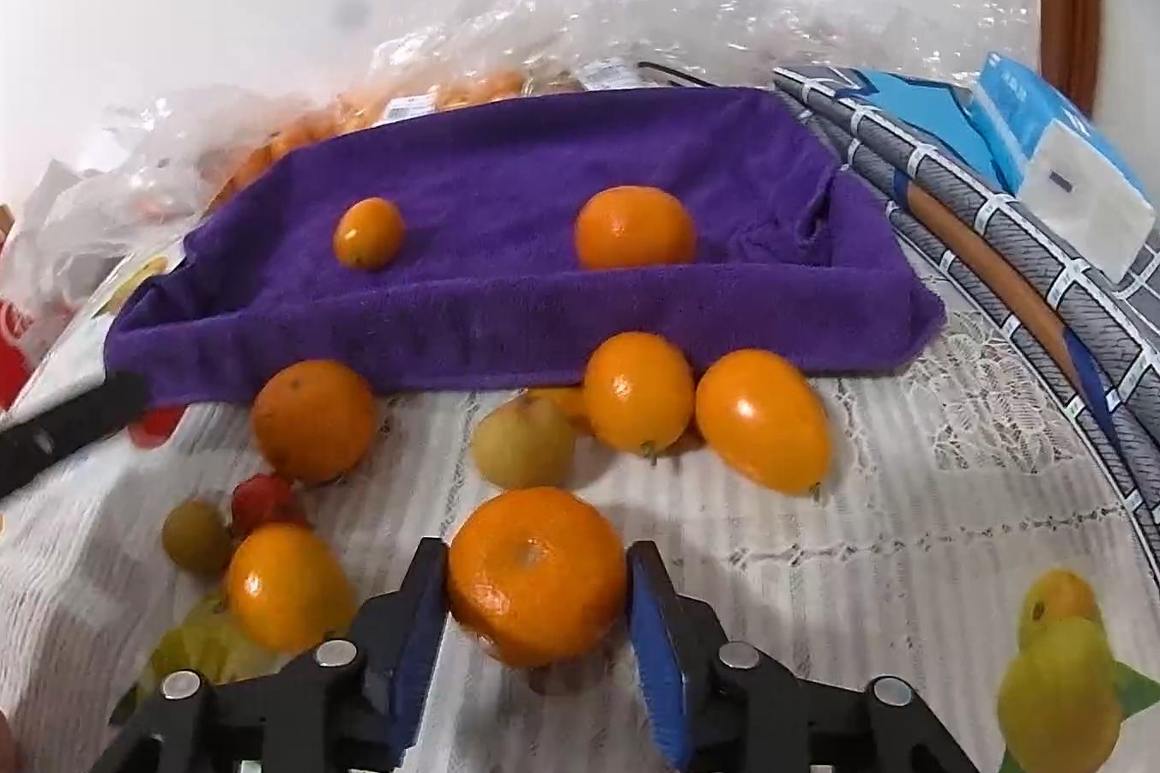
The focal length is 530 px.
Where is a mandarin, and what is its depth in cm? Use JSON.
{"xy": [536, 574], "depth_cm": 10.0}
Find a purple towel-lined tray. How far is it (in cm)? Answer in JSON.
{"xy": [528, 325], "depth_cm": 15.5}
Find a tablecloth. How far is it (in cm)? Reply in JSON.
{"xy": [871, 540], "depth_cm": 11.7}
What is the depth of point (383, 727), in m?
0.064
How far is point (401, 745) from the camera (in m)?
0.065
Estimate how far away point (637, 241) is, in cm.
16.3
